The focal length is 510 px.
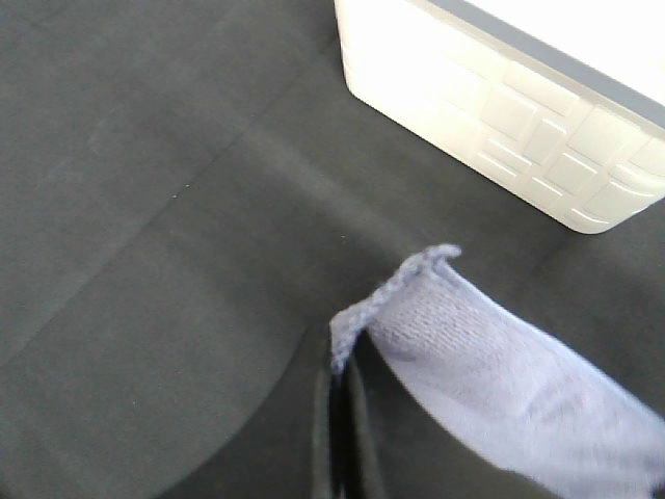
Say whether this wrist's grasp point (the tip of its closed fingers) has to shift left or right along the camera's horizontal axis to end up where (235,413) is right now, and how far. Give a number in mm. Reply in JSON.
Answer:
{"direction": "left", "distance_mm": 84}

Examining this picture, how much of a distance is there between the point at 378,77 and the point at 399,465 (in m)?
0.464

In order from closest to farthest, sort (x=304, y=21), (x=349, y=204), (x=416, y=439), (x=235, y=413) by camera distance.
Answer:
(x=416, y=439) → (x=235, y=413) → (x=349, y=204) → (x=304, y=21)

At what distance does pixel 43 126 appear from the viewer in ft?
1.870

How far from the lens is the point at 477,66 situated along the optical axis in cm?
38.9

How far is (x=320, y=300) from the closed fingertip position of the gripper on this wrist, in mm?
365

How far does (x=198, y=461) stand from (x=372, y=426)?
1.386ft

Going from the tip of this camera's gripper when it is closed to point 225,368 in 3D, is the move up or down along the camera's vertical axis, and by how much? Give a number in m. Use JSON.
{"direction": "down", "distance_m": 0.097}

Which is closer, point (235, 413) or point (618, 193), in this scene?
point (618, 193)

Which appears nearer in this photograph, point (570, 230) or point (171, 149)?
point (570, 230)

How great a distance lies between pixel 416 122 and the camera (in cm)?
51.5

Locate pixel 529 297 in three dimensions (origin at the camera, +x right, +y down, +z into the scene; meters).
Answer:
(0.182, 0.065, 0.473)

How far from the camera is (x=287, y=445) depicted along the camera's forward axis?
7.1 cm

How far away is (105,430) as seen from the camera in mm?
457

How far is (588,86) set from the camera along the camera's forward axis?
1.096ft

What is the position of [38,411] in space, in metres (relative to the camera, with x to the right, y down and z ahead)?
(-0.263, 0.166, 0.466)

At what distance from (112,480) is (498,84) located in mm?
454

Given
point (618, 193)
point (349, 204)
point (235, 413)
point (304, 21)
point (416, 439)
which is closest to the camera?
point (416, 439)

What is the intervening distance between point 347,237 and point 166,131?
231mm

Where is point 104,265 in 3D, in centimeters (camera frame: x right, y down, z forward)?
(-22.3, 3.8, 51.1)

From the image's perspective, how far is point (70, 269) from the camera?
0.512 metres

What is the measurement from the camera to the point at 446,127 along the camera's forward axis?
0.486 metres

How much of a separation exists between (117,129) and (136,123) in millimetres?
21

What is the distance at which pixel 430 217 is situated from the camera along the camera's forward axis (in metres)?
0.505

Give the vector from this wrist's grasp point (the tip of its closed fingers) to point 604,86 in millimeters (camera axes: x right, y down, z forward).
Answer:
(173, -120, 206)

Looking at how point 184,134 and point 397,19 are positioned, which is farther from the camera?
point 184,134

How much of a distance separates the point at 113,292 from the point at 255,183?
17.4 cm
